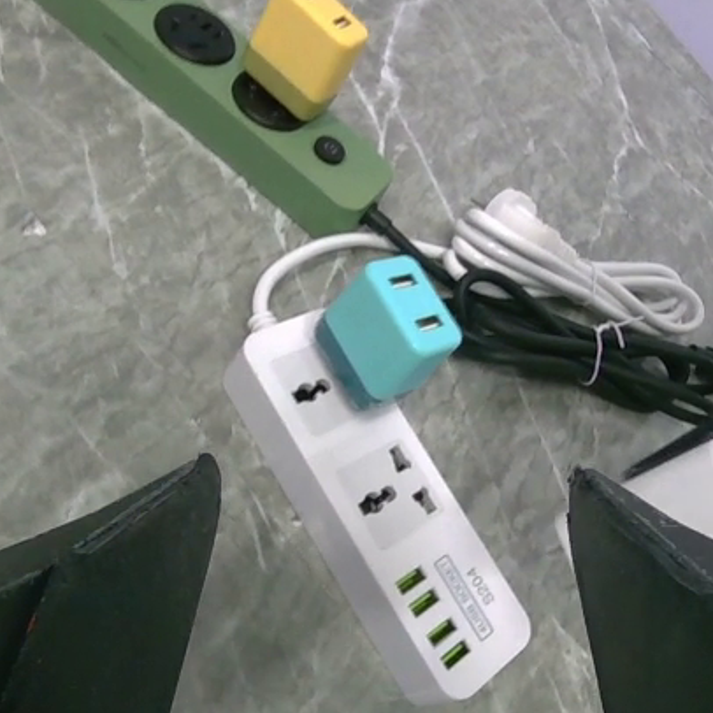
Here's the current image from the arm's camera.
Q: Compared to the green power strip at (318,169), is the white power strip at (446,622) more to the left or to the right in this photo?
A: right
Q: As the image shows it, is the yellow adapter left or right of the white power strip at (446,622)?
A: left
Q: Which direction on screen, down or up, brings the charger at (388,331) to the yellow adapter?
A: up
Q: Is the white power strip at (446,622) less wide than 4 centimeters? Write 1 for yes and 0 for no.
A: 0
